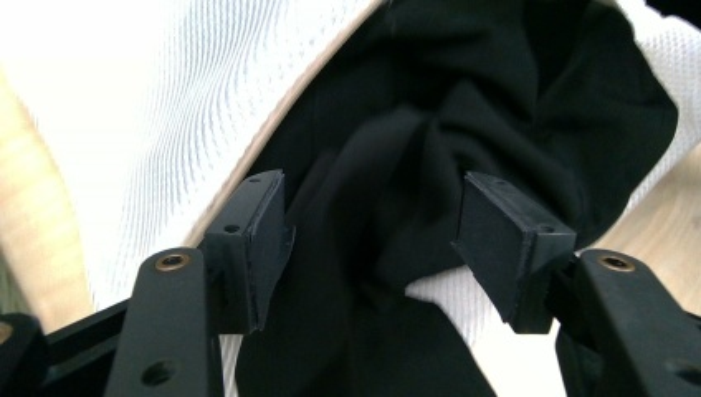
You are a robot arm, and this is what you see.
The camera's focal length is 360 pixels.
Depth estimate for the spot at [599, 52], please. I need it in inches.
7.1 inches.
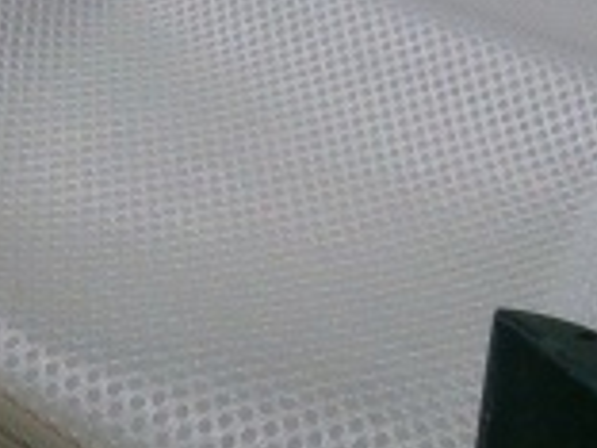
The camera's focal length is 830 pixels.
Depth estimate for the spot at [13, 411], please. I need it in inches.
5.6 inches.
